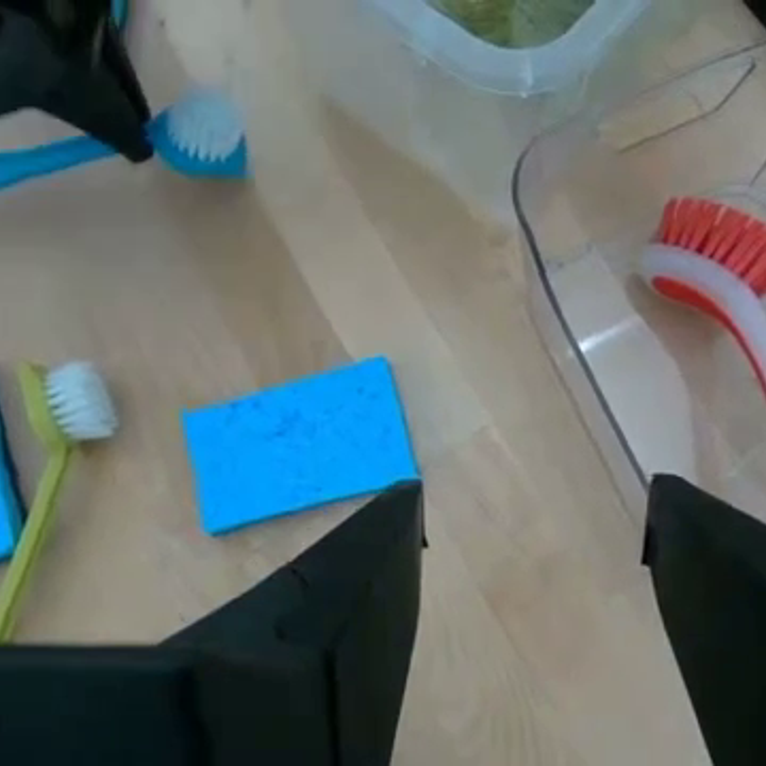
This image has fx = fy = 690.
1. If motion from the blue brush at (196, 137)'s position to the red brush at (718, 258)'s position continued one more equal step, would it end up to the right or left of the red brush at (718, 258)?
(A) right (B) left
A
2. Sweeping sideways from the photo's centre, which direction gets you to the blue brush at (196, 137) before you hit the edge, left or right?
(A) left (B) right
A
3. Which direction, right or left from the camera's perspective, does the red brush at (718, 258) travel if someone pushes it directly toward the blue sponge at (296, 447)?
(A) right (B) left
B
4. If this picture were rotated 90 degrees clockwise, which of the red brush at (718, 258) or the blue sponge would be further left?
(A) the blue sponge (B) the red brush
A
